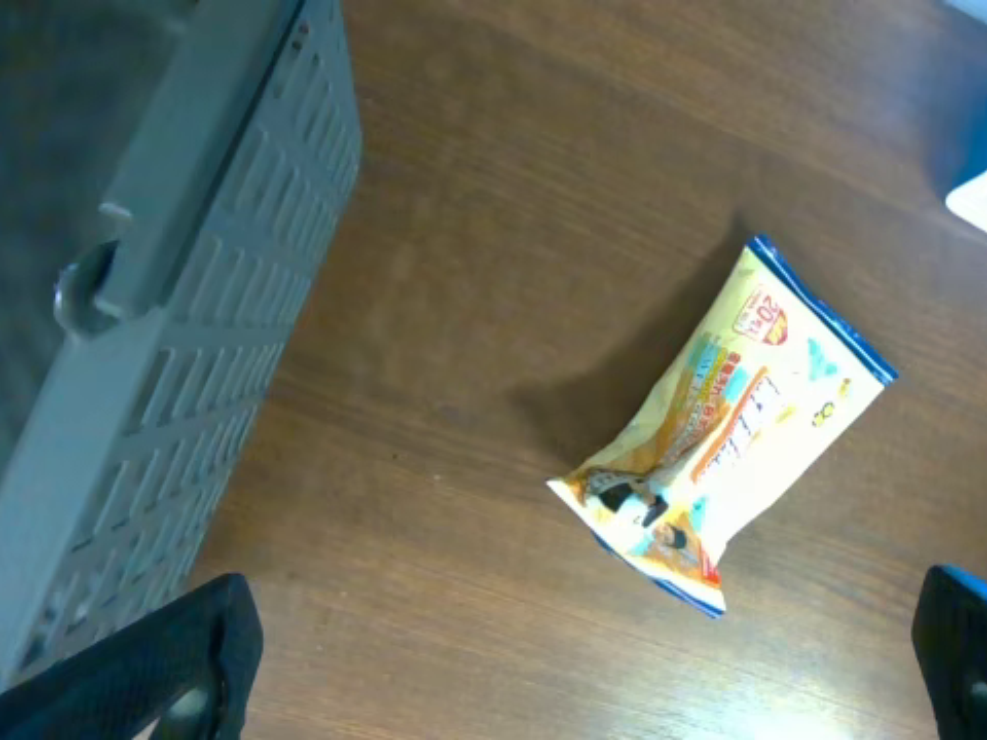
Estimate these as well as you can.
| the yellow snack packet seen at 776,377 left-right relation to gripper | Right. |
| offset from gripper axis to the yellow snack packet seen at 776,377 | Right by 11 cm; down by 11 cm. |
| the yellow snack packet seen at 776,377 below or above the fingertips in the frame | Above. |
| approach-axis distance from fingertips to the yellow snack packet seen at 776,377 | 30 cm. |
